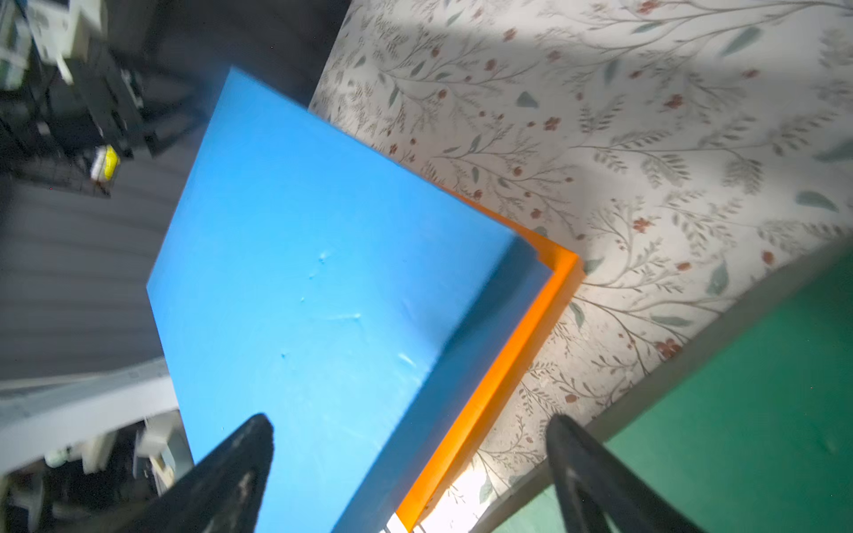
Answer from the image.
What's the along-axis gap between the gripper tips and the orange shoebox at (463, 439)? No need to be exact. Around 9cm forward.
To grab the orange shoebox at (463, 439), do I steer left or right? The answer is right.
